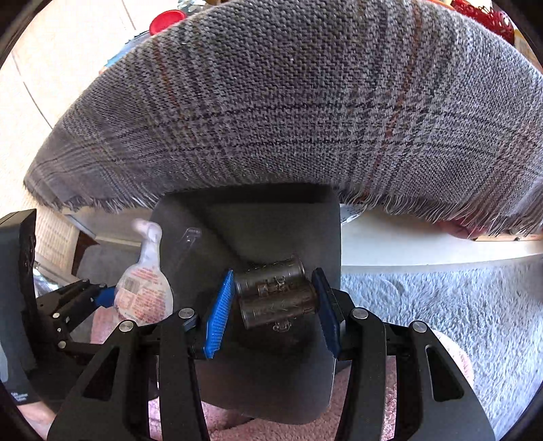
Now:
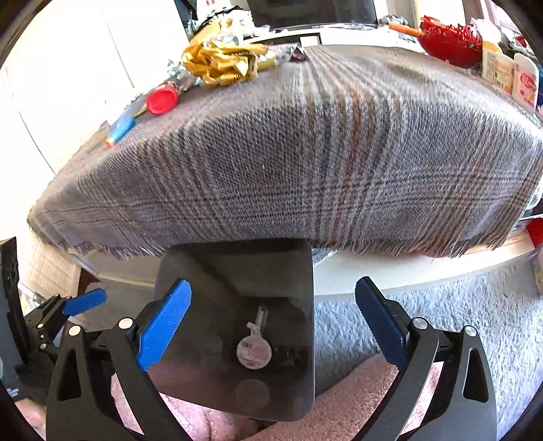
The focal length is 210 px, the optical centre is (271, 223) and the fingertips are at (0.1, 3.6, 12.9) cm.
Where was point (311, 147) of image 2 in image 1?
[361, 38]
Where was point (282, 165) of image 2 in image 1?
[319, 59]
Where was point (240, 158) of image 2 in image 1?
[259, 48]
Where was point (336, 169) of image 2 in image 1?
[390, 78]
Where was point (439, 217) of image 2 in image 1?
[487, 180]
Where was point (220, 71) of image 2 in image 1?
out of view
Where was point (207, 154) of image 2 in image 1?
[213, 44]
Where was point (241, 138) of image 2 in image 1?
[263, 20]
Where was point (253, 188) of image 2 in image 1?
[274, 95]
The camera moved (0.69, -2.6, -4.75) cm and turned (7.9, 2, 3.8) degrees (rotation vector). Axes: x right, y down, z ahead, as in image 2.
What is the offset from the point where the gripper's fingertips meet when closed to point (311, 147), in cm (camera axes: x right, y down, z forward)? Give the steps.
Same point in image 1: (361, 38)
Lens distortion: too large to triangulate
Depth ~ 11.4 cm
Right of the camera ~ 2.3 cm
Down from the camera ~ -4.4 cm
Offset = (right, down, depth) - fingertips = (2.3, -4.4, 11.4) - (0.1, 3.6, 12.9) = (2.2, -8.0, -1.5) cm
Is that point where the fingertips would close? no
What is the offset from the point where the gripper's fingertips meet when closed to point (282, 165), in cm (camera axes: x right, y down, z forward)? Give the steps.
Same point in image 1: (319, 59)
Lens distortion: too large to triangulate
Depth ~ 12.6 cm
Right of the camera = (x - centre x) * depth / focal length = (282 - 271) * 12.6 / 210 = 0.7 cm
Down from the camera = (y - centre y) * depth / focal length = (165 - 223) * 12.6 / 210 = -3.5 cm
Offset = (right, down, depth) - fingertips = (0.7, -3.5, 12.6) - (0.1, 3.6, 12.9) = (0.6, -7.1, -0.3) cm
Is that point where the fingertips would close? no
